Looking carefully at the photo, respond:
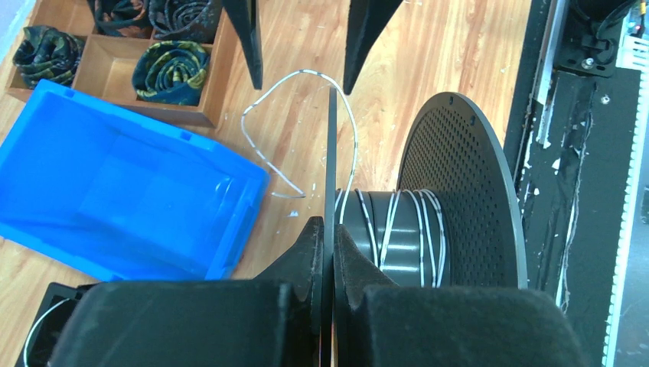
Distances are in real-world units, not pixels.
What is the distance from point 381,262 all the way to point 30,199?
398mm

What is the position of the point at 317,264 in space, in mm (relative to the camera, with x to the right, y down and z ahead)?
(-4, 22, 94)

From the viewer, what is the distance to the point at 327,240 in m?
0.116

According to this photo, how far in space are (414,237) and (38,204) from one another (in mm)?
415

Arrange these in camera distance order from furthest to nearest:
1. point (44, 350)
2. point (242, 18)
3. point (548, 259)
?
point (548, 259) > point (44, 350) > point (242, 18)

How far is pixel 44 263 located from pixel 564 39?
2.376ft

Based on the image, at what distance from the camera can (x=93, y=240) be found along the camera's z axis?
1.204 feet

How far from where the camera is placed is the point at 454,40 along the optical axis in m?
0.445

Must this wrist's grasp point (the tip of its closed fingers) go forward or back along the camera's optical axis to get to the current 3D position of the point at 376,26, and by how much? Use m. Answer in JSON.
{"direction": "forward", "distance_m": 0.019}

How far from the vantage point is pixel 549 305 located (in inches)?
1.31

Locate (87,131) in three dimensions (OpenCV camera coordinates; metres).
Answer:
(-0.288, -0.065, 0.388)

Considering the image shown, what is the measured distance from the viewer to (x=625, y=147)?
39.6cm

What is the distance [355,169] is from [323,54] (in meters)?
0.169

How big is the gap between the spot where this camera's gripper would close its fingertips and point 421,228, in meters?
0.052

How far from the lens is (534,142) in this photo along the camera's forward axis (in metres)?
0.409

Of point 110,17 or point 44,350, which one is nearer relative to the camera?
point 44,350

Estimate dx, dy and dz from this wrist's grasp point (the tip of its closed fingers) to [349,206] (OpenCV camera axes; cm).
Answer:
(1.1, -0.7, 3.4)

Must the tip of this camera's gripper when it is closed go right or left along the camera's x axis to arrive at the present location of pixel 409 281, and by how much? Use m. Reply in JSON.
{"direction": "right", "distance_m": 0.040}

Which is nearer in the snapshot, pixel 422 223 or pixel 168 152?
pixel 422 223

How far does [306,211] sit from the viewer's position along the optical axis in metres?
0.404

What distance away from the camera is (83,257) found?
29.6cm

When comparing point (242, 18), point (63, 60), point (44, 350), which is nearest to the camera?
point (242, 18)

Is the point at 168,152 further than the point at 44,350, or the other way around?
the point at 168,152

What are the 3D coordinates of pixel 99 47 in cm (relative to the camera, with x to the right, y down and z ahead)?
(-30.7, -18.5, 43.4)

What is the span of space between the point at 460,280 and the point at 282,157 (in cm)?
30.6

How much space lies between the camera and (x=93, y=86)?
434 mm

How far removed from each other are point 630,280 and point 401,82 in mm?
348
